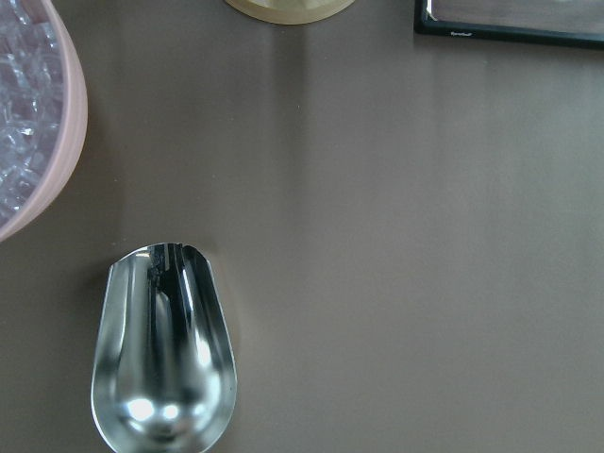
What's the depth to pixel (255, 62)? Round it.

About 32 cm

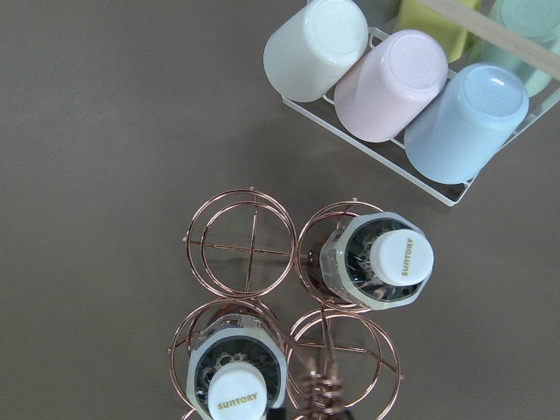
What's the depth to pixel (452, 118)? Round it.

About 32 cm

